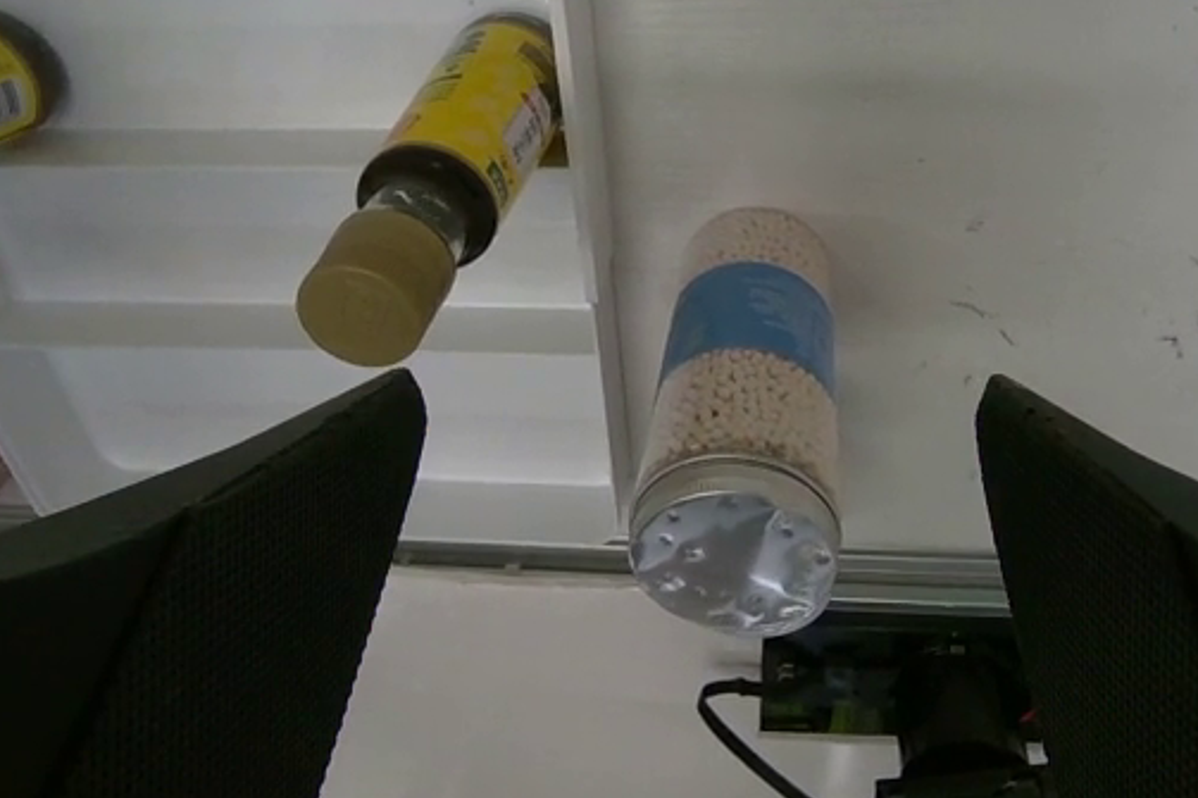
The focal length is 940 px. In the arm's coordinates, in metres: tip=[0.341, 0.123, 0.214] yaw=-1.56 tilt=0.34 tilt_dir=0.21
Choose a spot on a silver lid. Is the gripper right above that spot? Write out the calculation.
Silver lid: at (732, 534)
Going straight down, the gripper lands at: (763, 29)
Gap right in the picture ≈ 0.002 m
Gap up in the picture ≈ -0.090 m
Picture right, in the arm's axes = (cos(yaw), sin(yaw)) = (cos(-1.56), sin(-1.56)) = (0.011, -1.000)
Picture up, in the arm's axes = (-sin(yaw), cos(yaw)) = (1.000, 0.011)
Move = gap right * picture right + gap up * picture up = 0.002 * (0.011, -1.000) + (-0.090) * (1.000, 0.011) = (-0.090, -0.003) m
Target = tip + move = (0.341, 0.123) + (-0.090, -0.003) = (0.251, 0.120) m
Distance to move = sqrt((-0.090)^2 + (-0.003)^2) = 0.090 m
Lined up (within 0.02 m)? 0.090 >= 0.02, so no
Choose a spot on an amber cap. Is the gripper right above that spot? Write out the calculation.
Amber cap: at (379, 284)
Going straight down, the gripper lands at: (763, 29)
Gap right in the picture ≈ -0.073 m
Gap up in the picture ≈ -0.011 m
Picture right, in the arm's axes = (cos(yaw), sin(yaw)) = (cos(-1.56), sin(-1.56)) = (0.011, -1.000)
Picture up, in the arm's axes = (-sin(yaw), cos(yaw)) = (1.000, 0.011)
Move = gap right * picture right + gap up * picture up = -0.073 * (0.011, -1.000) + (-0.011) * (1.000, 0.011) = (-0.012, 0.073) m
Target = tip + move = (0.341, 0.123) + (-0.012, 0.073) = (0.329, 0.196) m
Distance to move = sqrt((-0.012)^2 + 0.073^2) = 0.074 m
Lined up (within 0.02 m)? 0.074 >= 0.02, so no
